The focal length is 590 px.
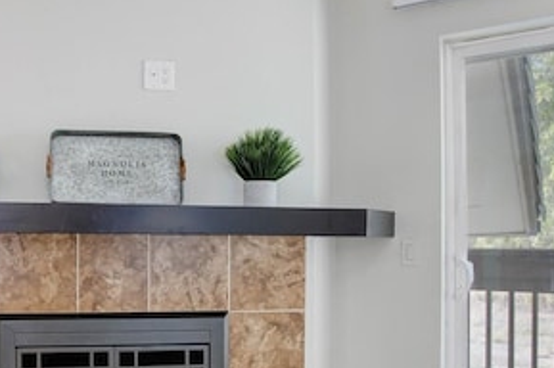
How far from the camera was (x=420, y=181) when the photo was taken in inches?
98.5

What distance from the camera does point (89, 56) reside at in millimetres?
2212

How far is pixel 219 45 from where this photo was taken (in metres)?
2.37

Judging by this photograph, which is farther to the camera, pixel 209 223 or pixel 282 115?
pixel 282 115

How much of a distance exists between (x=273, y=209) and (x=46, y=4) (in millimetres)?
1163

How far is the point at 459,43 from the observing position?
2537 mm

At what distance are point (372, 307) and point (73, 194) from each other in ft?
4.33

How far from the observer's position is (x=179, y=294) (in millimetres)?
2193

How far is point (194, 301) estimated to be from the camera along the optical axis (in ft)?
7.25

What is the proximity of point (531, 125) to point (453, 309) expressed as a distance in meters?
0.77

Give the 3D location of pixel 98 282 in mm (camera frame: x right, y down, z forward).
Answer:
(-670, 369, 2093)

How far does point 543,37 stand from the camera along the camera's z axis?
2.45 m

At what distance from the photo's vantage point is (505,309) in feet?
8.20

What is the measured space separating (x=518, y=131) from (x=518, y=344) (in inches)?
32.9

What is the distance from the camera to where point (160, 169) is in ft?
7.11

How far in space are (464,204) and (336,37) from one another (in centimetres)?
88

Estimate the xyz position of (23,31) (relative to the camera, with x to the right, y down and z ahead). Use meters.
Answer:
(-0.97, -0.58, 2.15)

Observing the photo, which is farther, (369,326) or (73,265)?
(369,326)

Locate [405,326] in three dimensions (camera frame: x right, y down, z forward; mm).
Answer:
(501, 585, 2472)

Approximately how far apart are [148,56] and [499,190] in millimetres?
1478
